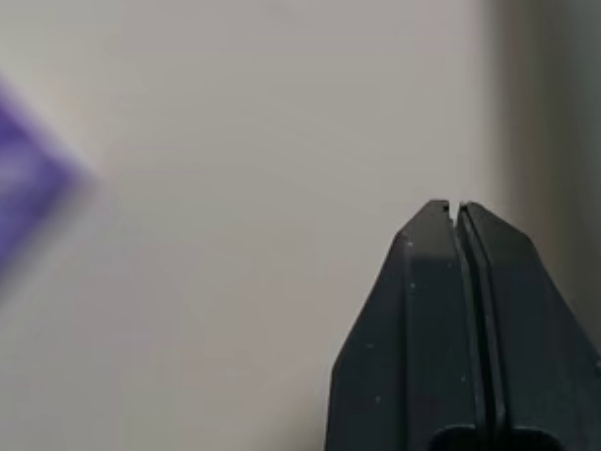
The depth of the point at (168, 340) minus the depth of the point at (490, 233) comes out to 0.07 meters.
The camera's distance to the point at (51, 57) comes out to 0.25 meters.
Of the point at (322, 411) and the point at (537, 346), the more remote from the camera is the point at (322, 411).
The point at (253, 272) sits 0.19 meters from the camera.
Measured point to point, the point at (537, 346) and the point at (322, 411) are 0.08 meters apart.
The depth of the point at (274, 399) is 0.17 meters.
